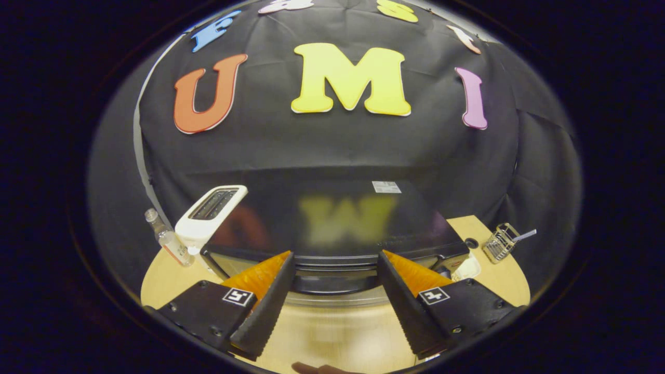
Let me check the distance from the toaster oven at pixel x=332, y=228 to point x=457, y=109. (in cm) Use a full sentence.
The segment joining the toaster oven at pixel x=332, y=228 and point x=457, y=109 has a length of 60.7 centimetres.
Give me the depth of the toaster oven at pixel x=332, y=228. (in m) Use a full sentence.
Measured from the camera, the toaster oven at pixel x=332, y=228 is 0.192 metres away.
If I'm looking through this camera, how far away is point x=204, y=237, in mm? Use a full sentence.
The range from the camera to point x=204, y=237 is 202 millimetres.
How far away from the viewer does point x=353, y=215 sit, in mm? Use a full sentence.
The range from the camera to point x=353, y=215 is 217 millimetres.
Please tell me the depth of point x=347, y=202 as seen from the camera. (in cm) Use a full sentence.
Looking through the camera, point x=347, y=202 is about 25.0 centimetres away.
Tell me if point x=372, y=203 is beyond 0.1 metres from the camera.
Yes
